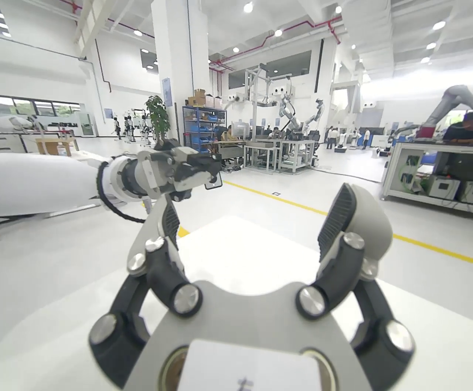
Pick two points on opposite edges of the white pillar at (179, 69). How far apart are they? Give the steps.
Real span: about 135.5 cm
Endpoints: (159, 72), (208, 66)
Apparent span = sqrt((208 - 159)^2 + (72 - 66)^2) = 49 px
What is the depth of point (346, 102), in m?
5.947
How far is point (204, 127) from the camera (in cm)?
477.3
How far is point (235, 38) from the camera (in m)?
5.771
